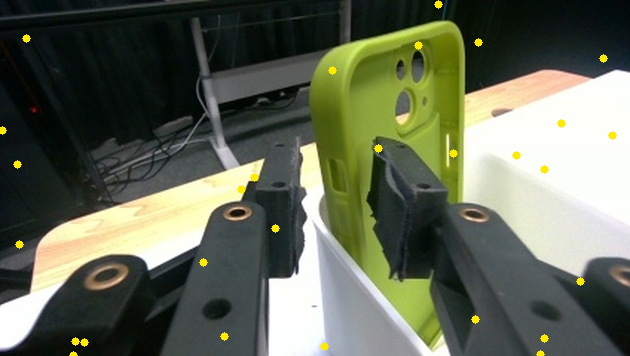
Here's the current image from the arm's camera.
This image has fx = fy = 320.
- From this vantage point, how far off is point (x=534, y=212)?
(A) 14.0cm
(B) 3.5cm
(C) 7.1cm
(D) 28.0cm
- (A)
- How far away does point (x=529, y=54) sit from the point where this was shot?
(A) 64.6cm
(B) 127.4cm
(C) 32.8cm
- (B)
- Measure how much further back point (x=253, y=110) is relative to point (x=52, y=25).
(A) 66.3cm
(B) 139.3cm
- (B)
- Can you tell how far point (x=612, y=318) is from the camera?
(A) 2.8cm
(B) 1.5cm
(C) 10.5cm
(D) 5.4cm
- (D)
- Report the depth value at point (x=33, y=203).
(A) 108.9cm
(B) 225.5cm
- (A)
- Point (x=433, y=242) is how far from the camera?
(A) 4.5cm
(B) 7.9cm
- (B)
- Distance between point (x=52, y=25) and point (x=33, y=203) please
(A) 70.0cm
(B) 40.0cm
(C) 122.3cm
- (A)
